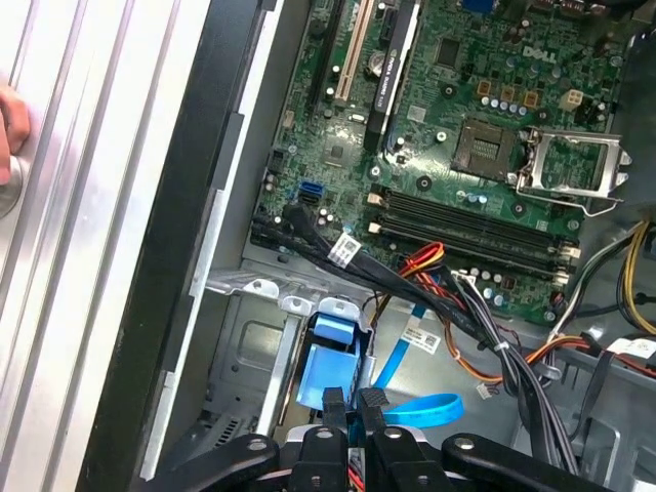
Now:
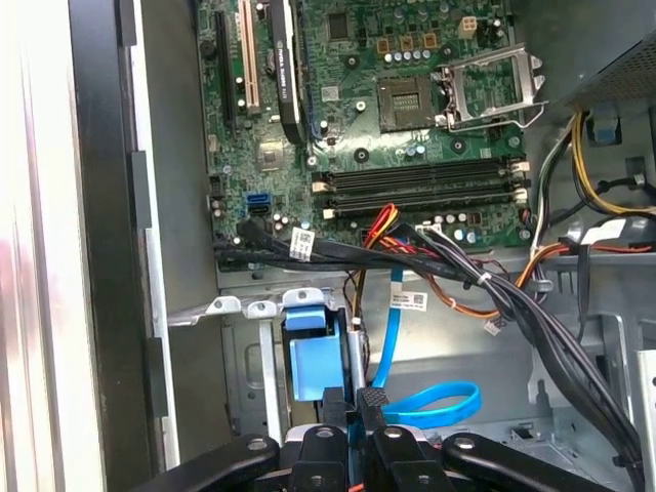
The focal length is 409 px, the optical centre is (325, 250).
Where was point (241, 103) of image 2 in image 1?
[330, 91]
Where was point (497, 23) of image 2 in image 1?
[602, 106]
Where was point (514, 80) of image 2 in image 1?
[595, 166]
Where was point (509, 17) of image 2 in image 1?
[613, 105]
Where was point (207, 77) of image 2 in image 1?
[306, 54]
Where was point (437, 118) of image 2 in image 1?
[508, 175]
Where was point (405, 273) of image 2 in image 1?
[426, 311]
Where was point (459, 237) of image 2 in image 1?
[487, 295]
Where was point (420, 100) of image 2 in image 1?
[499, 153]
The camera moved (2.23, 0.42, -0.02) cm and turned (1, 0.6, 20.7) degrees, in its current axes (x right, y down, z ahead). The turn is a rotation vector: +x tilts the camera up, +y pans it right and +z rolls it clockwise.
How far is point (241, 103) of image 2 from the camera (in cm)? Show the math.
In image 1: (330, 91)
Lens distortion: small
With the camera's turn undone = (330, 91) rotated by (-1, -0.6, -20.7) degrees = (271, 108)
Disparity in x = 271 − 241 = 30 px
Pixels from centre = 271 − 325 = -54 px
Depth = (focal length × move right − pixels from centre × move ahead) / disparity = (409 × 2.23 − (-54) × (-0.02)) / 30 = (912.07 − 1.08) / 30 = 910.99 / 30 = 30.4 cm
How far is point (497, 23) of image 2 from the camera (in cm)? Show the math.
In image 1: (602, 106)
Lens distortion: small
With the camera's turn undone = (602, 106) rotated by (-1, -0.6, -20.7) degrees = (527, 28)
Disparity in x = 527 − 497 = 30 px
Pixels from centre = 527 − 325 = 202 px
Depth = (focal length × move right − pixels from centre × move ahead) / disparity = (409 × 2.23 − 202 × (-0.02)) / 30 = (912.07 − (-4.04)) / 30 = 916.11 / 30 = 30.5 cm
